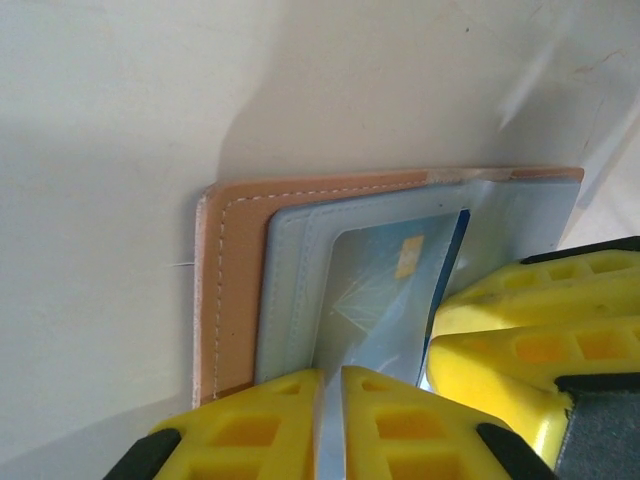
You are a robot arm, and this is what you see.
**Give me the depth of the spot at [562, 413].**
About 7.6 cm.

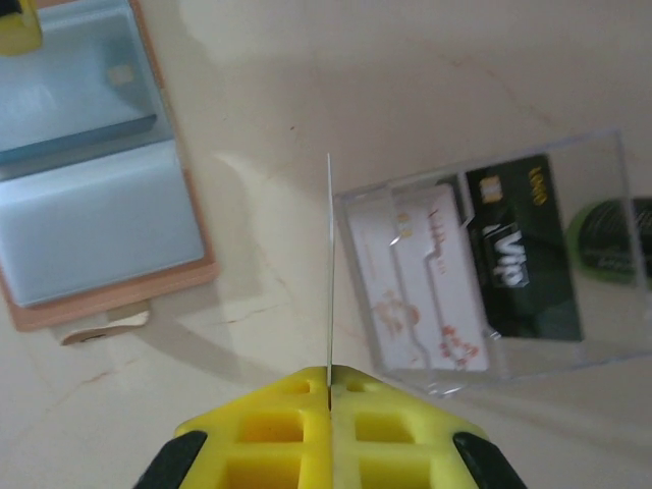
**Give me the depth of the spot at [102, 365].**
About 21.1 cm.

